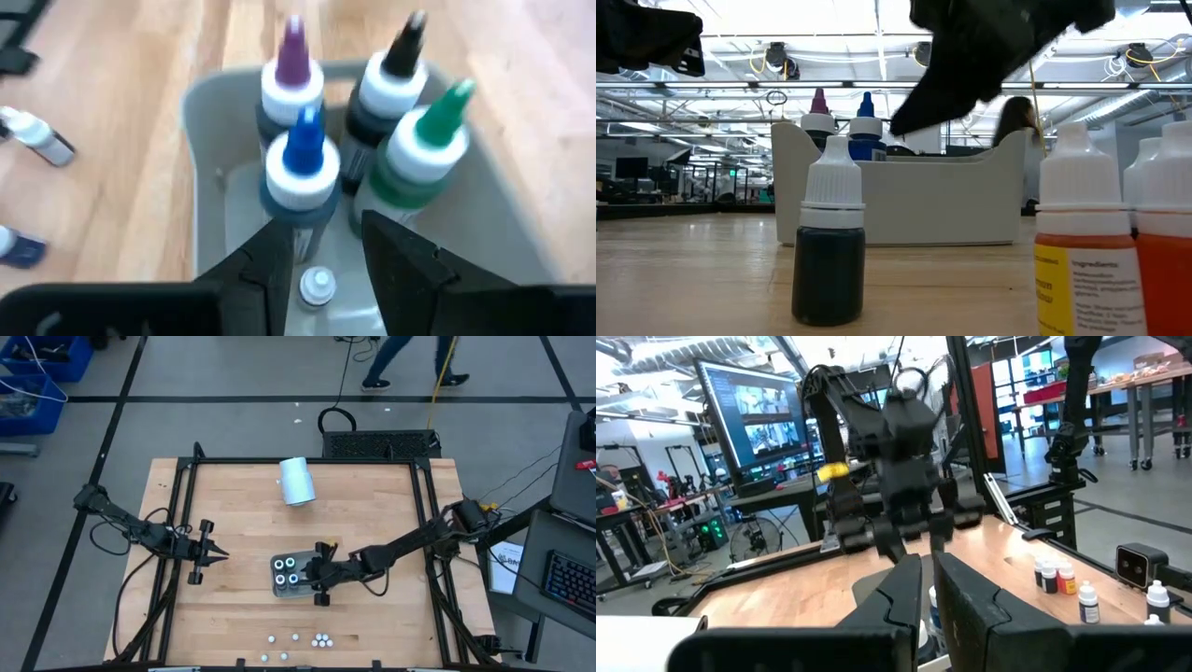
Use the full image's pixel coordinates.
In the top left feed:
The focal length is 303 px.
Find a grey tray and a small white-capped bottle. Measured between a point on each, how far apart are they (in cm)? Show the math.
Grey tray: pixel (201, 214), depth ≈ 15.0 cm
Small white-capped bottle: pixel (317, 286), depth ≈ 15.2 cm
Offset in the image plane ≈ 6.8 cm
Depth offset = 15.2 - 15.0 = 0.2 cm
Straight-line distance = √(offset in the image plane² + depth offset²) = √(6.8² + 0.2²) = 6.8 cm
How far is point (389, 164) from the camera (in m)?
0.130
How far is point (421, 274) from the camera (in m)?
0.064
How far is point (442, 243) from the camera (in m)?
0.169
